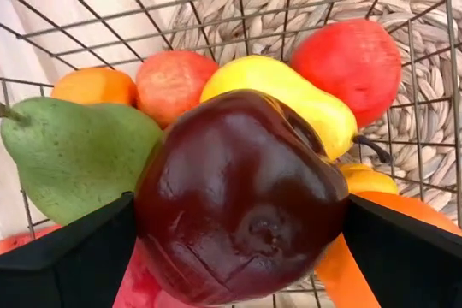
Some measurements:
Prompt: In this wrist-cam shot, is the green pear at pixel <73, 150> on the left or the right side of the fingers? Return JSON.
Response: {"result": "left"}

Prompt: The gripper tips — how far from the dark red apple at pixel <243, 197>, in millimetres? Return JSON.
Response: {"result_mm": 30}

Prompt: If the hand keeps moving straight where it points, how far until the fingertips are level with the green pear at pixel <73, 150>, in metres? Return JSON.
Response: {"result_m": 0.012}

